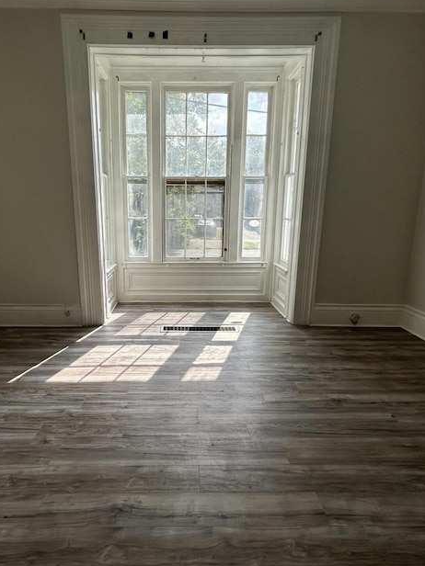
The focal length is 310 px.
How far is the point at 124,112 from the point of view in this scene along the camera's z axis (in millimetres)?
3676

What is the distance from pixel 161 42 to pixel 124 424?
328 centimetres

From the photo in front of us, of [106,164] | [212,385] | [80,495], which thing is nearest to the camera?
[80,495]

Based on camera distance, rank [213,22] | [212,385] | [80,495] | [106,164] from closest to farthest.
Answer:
[80,495], [212,385], [213,22], [106,164]

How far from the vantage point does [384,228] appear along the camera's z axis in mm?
3399

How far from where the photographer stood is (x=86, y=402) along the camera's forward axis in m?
2.03

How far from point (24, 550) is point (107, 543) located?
0.31 m

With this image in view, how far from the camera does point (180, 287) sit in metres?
4.18

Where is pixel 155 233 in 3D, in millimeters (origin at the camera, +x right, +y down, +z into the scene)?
(-787, -658, 3997)

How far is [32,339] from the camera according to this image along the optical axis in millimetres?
2930

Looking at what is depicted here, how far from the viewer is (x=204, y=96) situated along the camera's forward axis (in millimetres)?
3748

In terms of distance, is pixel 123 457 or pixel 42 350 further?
pixel 42 350

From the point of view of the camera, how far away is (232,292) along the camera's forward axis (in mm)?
4258

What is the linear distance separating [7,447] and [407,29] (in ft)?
15.2

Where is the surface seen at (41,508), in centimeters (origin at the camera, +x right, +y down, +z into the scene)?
(-76, 99, 131)

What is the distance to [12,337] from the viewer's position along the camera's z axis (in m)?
2.95

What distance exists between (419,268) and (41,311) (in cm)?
407

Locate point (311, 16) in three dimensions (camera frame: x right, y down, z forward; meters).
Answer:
(0.90, -2.49, 2.89)

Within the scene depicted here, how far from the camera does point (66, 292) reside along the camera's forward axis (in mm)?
3234

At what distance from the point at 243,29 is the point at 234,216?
6.33ft

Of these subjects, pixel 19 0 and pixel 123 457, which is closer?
pixel 123 457

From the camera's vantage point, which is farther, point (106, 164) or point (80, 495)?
point (106, 164)

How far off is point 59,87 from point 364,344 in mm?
3891
